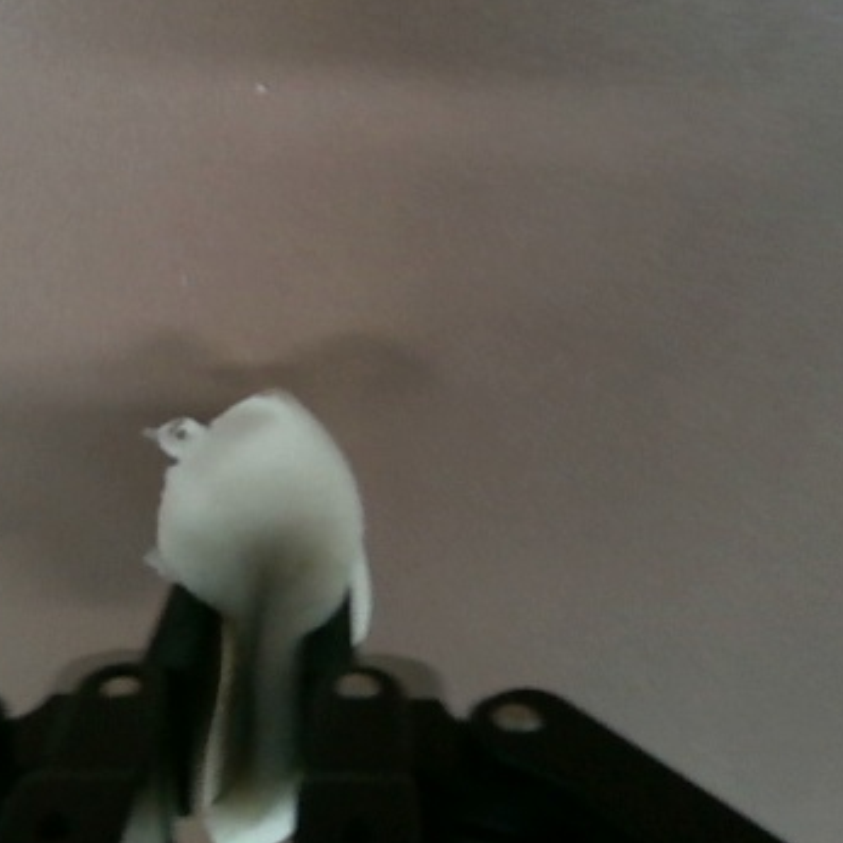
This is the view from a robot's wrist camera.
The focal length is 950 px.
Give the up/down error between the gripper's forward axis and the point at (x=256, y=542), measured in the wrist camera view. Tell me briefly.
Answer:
1.1 inches up in the wrist view.
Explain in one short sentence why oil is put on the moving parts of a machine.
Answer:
Oil reduces friction and wear between parts that rub together.
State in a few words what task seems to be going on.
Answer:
Gripping and moving a soft white item
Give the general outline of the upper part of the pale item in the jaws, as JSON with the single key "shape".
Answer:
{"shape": "rounded"}
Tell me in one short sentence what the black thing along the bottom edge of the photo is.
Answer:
It is a black mechanical gripper with jaws.
